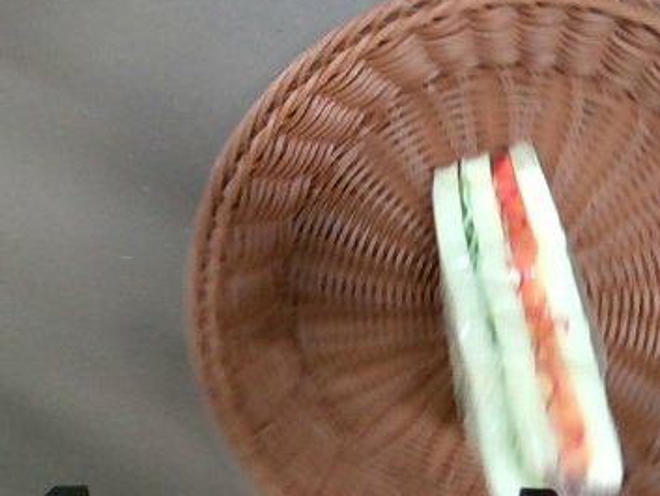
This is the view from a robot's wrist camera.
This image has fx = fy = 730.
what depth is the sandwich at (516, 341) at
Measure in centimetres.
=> 27.2 centimetres
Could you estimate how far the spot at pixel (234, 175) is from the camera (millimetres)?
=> 310 millimetres
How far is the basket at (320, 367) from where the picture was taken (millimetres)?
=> 370 millimetres
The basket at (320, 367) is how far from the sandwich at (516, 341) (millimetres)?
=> 127 millimetres
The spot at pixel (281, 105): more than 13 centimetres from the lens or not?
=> yes
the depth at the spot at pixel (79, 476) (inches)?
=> 16.3 inches
